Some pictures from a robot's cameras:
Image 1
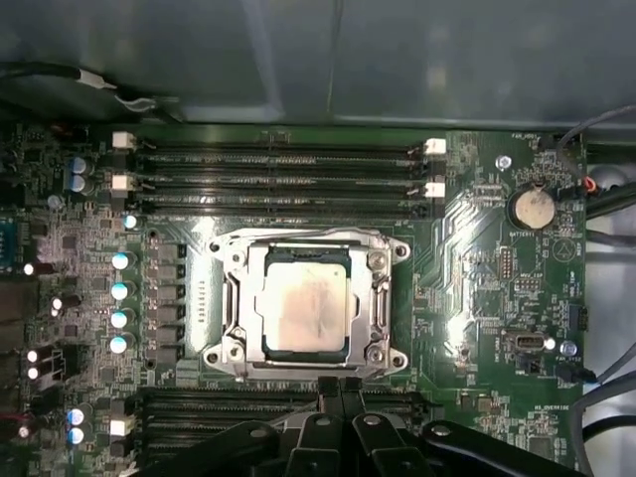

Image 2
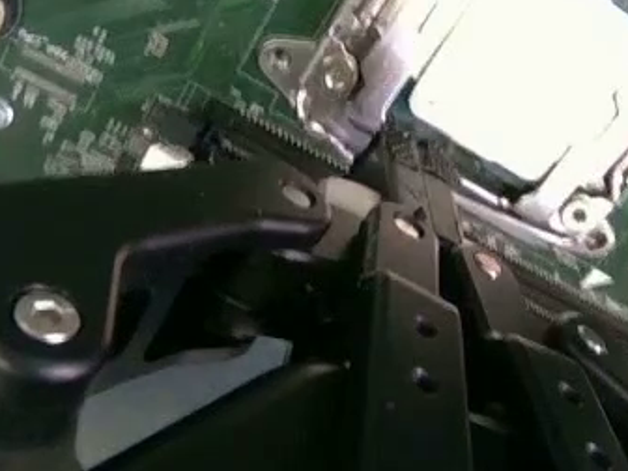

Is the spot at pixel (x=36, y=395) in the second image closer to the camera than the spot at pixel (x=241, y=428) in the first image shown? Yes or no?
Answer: yes
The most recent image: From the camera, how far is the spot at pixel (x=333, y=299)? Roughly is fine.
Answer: approximately 0.11 m
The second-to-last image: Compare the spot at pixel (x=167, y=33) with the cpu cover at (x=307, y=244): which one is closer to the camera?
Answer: the spot at pixel (x=167, y=33)
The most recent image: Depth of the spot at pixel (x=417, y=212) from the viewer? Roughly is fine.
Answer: approximately 0.13 m
